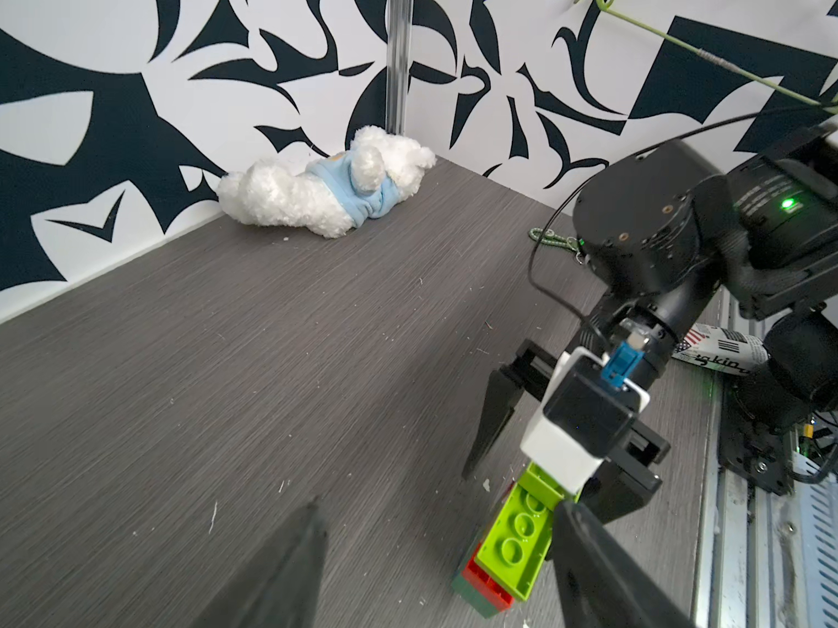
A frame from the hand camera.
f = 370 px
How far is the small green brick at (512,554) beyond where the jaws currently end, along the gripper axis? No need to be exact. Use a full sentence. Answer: Measured along the approach axis, the fingertips are short of the small green brick at (512,554) by 7 centimeters.
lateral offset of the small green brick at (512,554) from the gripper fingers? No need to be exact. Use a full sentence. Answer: The lateral move that lines the hand up with the small green brick at (512,554) is 5 centimeters right.
